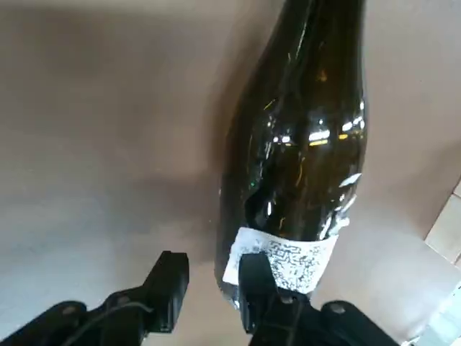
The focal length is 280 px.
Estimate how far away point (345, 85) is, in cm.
13.3
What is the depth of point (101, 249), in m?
0.208
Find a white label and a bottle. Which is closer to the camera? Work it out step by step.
White label: pixel (298, 262), depth ≈ 16.4 cm
Bottle: pixel (297, 136), depth ≈ 13.8 cm
Depths: 13.8 < 16.4
Closer to the camera: bottle
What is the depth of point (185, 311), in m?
0.291
